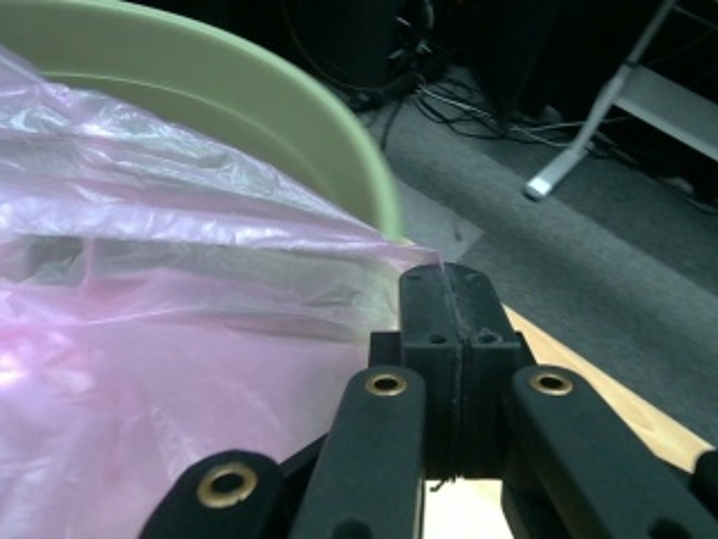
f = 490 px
the spot at x=355, y=84 distance to camera (metres): 1.58
real distance the spot at x=618, y=138 to the spot at x=355, y=84 (metres): 1.07
the spot at x=624, y=284 distance from lens (metres): 1.41
the spot at x=618, y=138 distance from lens (metres): 1.84
farther target (the spot at x=452, y=25, the spot at x=342, y=72): spot at x=452, y=25
nearest to cam (the spot at x=346, y=124|the spot at x=463, y=221): spot at x=346, y=124
